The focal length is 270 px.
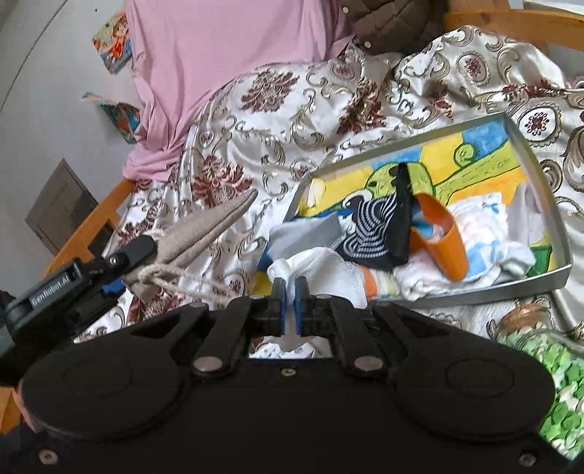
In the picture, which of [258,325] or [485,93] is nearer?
[258,325]

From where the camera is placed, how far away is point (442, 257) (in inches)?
8.68

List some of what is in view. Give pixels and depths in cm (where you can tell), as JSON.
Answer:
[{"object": "grey cloth", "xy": [306, 236], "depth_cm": 36.7}, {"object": "metal tray", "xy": [547, 204]}, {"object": "white cloth", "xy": [321, 269]}, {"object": "black striped sock", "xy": [376, 234], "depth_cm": 29.6}, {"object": "bag", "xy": [204, 234]}, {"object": "orange cup", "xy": [445, 241], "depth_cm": 21.1}]

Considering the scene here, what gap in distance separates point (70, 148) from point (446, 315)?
223.6cm

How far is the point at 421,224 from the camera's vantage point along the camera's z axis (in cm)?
25.5

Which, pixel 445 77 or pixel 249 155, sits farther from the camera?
pixel 249 155

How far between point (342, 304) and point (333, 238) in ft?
0.876

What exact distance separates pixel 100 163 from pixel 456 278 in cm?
203.8

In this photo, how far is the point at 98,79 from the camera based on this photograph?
45.81 inches

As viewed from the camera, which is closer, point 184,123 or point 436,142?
point 436,142

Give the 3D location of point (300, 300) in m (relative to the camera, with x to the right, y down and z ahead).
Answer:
(0.003, 0.030, 0.104)

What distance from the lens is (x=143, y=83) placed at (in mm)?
1027

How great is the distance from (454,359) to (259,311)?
69 mm

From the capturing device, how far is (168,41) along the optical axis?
1014 mm

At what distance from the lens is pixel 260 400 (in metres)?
0.046

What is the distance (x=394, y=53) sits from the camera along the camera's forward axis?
743 mm

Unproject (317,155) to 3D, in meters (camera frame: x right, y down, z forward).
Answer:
(0.068, -0.195, 0.746)

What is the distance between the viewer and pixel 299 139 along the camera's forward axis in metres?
0.737
